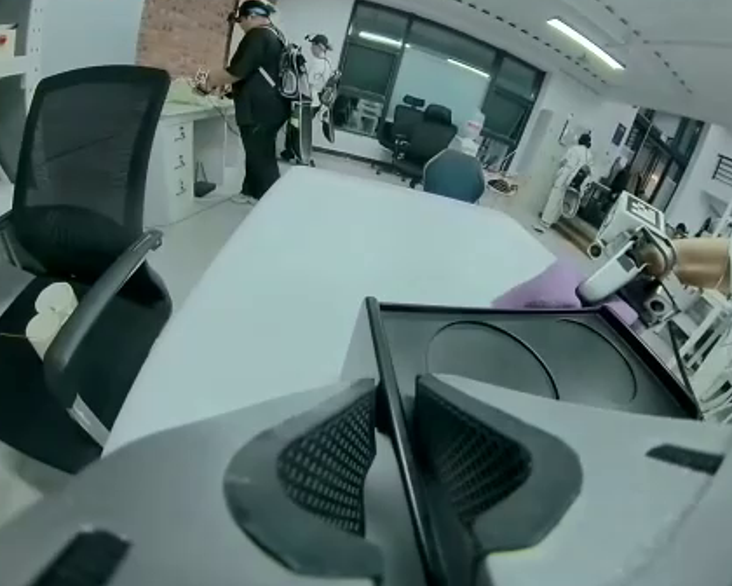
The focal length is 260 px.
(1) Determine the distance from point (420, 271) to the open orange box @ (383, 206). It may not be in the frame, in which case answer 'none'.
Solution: none
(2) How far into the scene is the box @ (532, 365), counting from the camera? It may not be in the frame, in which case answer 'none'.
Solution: ~14 cm
